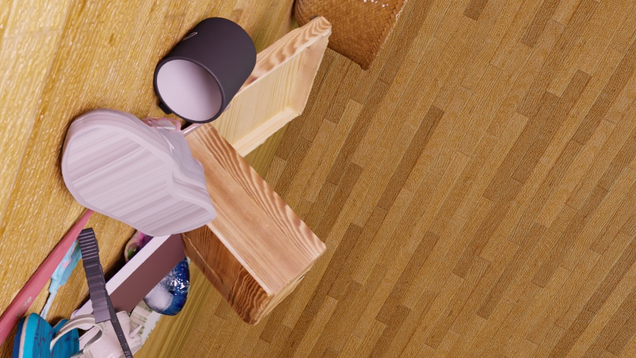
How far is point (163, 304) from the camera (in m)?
1.181
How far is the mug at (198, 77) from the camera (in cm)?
67.5
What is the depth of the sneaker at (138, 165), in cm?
58.8
